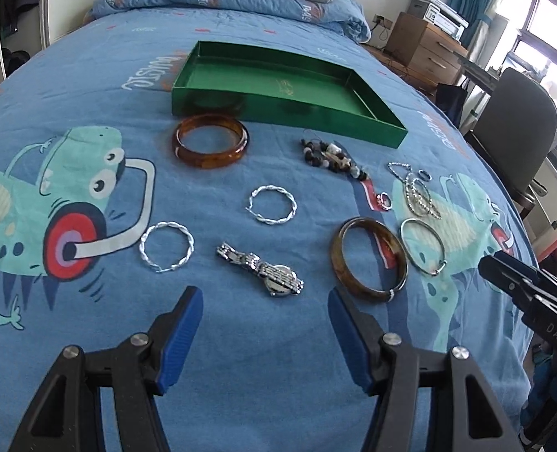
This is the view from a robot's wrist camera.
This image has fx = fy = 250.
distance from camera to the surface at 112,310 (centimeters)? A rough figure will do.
Seen from the camera, the surface at 112,310 lies at a depth of 13 centimeters.
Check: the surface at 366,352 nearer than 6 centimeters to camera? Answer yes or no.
no
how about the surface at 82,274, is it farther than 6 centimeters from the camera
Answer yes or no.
yes
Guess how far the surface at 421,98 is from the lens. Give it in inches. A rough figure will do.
From where the picture was taken, the surface at 421,98 is about 25 inches away.
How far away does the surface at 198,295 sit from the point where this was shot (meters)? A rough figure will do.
The z-distance from the camera to the surface at 198,295 is 0.11 meters.
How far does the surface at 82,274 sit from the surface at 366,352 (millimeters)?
The distance of the surface at 366,352 from the surface at 82,274 is about 178 millimeters.
